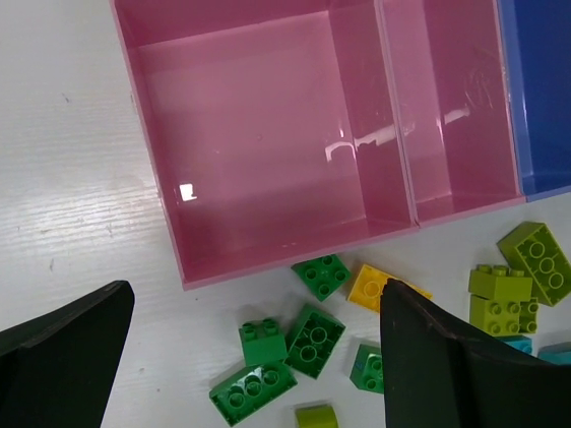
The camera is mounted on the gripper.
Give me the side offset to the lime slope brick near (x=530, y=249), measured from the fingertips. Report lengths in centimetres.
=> 22.6 to the right
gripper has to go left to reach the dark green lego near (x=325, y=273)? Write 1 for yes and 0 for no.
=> 0
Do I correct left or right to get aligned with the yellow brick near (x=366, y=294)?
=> right
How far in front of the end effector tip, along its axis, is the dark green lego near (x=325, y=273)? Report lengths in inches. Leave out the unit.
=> 3.7
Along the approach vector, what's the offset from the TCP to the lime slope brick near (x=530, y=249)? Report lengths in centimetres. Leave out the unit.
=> 11.9
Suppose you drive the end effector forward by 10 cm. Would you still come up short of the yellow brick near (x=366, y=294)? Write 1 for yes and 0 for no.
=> 0
